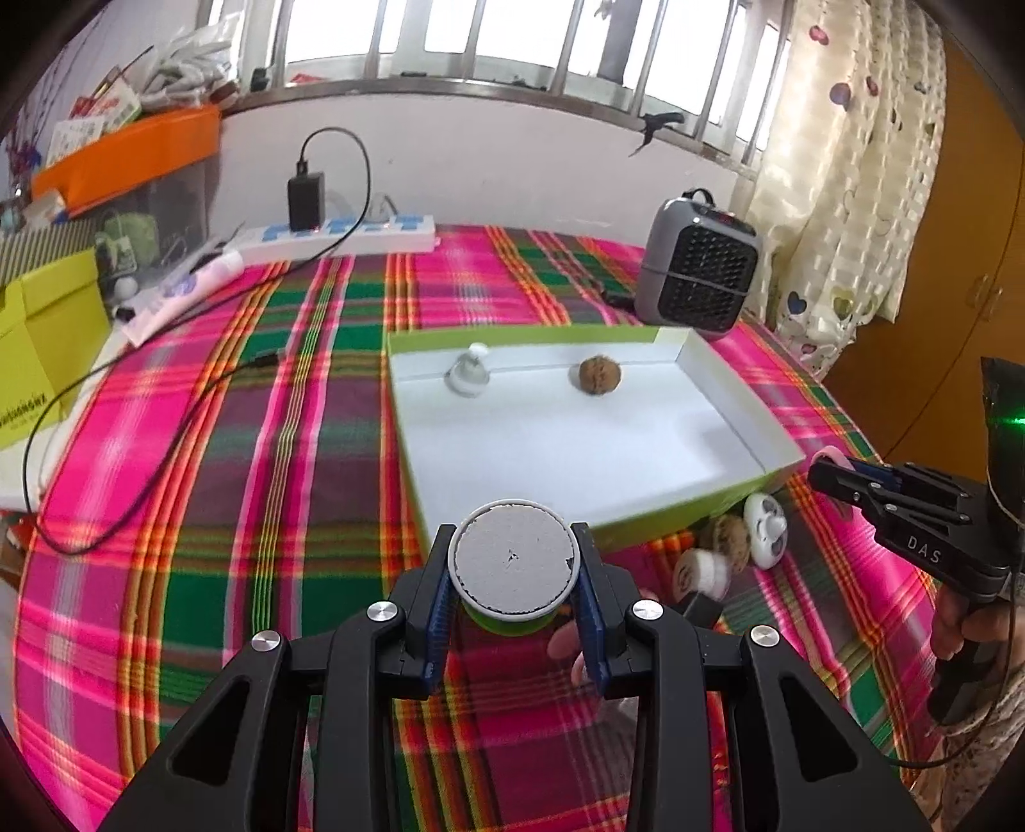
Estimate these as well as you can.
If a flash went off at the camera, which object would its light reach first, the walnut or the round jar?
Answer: the round jar
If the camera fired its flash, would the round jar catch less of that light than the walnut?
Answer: no
